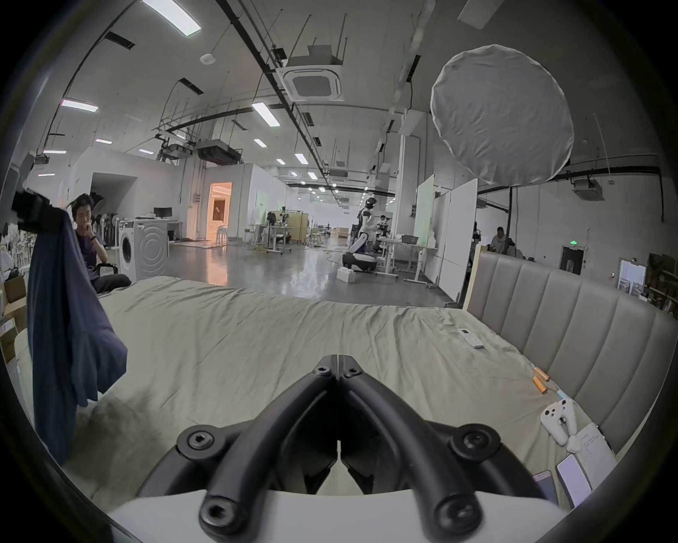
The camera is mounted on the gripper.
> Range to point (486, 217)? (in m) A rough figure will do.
Roughly 7.3 m from the viewpoint.
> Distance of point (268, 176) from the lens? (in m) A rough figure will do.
It's about 7.2 m away.
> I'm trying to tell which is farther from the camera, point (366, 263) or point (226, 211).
Point (226, 211) is the farther one.
